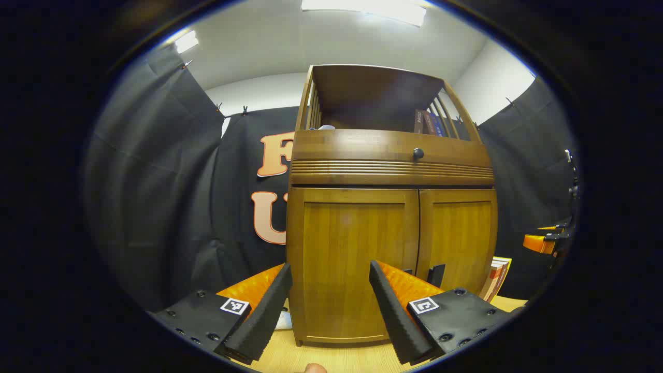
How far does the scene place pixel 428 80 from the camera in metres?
0.487

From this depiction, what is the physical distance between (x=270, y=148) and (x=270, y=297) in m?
0.970

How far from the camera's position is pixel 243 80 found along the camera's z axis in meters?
1.773

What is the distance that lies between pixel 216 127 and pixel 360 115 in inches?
36.80

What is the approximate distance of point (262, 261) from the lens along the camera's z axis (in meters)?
0.802

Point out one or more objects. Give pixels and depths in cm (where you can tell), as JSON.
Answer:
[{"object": "dark handle", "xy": [436, 274], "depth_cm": 23.3}, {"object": "book", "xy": [498, 277]}, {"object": "round knob", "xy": [417, 153], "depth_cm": 32.4}, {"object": "wooden shoe cabinet", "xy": [362, 173], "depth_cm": 33.9}]

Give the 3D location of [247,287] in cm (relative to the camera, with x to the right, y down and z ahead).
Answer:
(-5.9, 8.1, 8.8)

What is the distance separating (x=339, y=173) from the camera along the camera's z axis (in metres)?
0.343

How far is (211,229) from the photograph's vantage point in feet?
2.382

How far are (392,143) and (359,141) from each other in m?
0.078

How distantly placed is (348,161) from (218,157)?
90.9 cm

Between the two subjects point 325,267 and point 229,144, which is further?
point 229,144

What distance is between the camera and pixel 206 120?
74.7cm

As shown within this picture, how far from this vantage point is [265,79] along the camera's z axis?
5.473 ft

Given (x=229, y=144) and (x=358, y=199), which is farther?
(x=229, y=144)

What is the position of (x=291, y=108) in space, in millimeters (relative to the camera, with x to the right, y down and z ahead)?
(-275, -661, 1042)

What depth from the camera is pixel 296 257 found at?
0.305 meters
